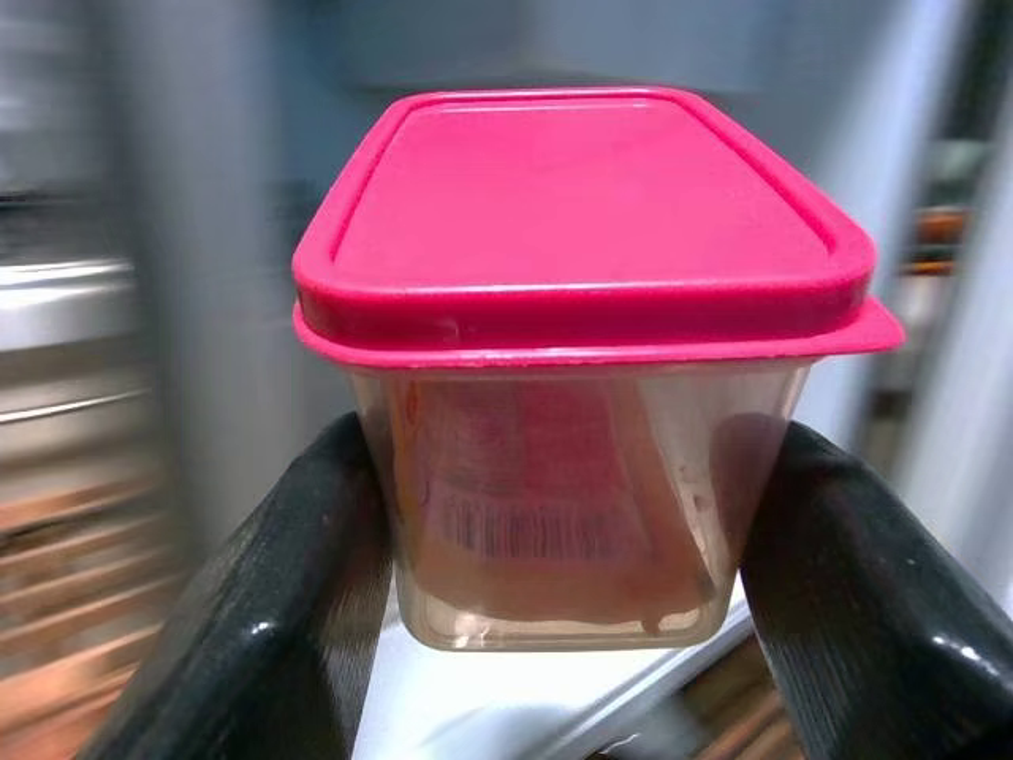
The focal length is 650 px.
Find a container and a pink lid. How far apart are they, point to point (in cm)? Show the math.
Container: at (578, 293), depth ≈ 6.1 cm
Pink lid: at (523, 228), depth ≈ 7.5 cm
Difference across the image ≈ 1.1 cm
Depth difference = 7.5 − 6.1 = 1.4 cm
Straight-line distance = √(difference across the image² + depth difference²) = √(1.1² + 1.4²) = 1.8 cm
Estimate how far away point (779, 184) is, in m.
0.085
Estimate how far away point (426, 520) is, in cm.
8.6
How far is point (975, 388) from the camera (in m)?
0.318
